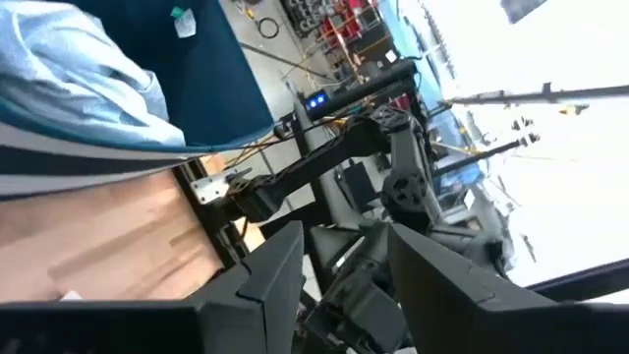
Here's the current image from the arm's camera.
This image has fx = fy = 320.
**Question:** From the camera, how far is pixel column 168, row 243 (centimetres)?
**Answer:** 56.0

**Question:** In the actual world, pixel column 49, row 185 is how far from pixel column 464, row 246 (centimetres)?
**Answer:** 41.2

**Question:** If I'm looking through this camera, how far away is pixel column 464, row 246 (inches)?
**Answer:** 11.0

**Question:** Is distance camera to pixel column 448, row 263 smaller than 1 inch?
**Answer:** No.

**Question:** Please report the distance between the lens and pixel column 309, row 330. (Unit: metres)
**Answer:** 0.277

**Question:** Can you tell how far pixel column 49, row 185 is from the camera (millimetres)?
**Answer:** 325

